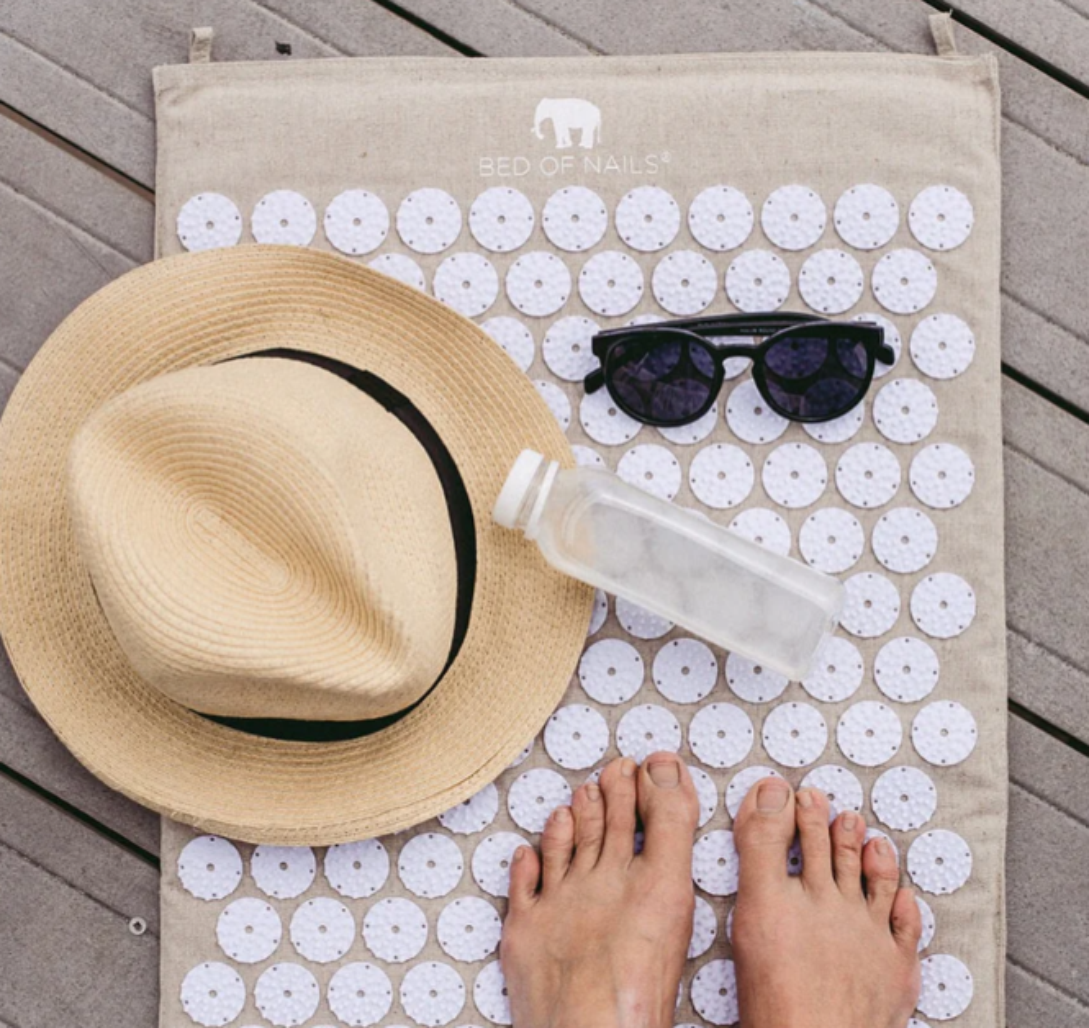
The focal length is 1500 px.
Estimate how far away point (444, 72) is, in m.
0.78
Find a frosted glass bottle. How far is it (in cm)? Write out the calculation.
Position in the image: (673, 562)
Opposite edges: (506, 483), (827, 634)
Span in pixels = √((827 - 506)² + (634 - 483)²) = 355 px
Real span ≈ 17.8 cm
Distance from the camera = focal length × real span / span in pixels = 1500 × 17.8 / 355 = 75.2 cm
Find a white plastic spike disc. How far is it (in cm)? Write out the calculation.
Position in the image: (904, 798)
Opposite edges: (870, 793), (937, 802)
Span in pixels = √((937 - 870)² + (802 - 793)²) = 68 px
Real span ≈ 3.5 cm
Distance from the camera = focal length × real span / span in pixels = 1500 × 3.5 / 68 = 77.2 cm
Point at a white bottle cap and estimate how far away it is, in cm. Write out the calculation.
Position in the image: (516, 488)
Opposite edges: (500, 524), (534, 450)
Span in pixels = √((534 - 500)² + (524 - 450)²) = 81 px
Real span ≈ 3.8 cm
Distance from the camera = focal length × real span / span in pixels = 1500 × 3.8 / 81 = 70.4 cm
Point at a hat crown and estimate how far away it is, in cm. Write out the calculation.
Position in the image: (266, 541)
Opposite edges: (92, 416), (439, 668)
Span in pixels = √((439 - 92)² + (668 - 416)²) = 429 px
Real span ≈ 18.7 cm
Distance from the camera = focal length × real span / span in pixels = 1500 × 18.7 / 429 = 65.4 cm
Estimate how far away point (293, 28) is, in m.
0.79
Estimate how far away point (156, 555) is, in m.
0.64
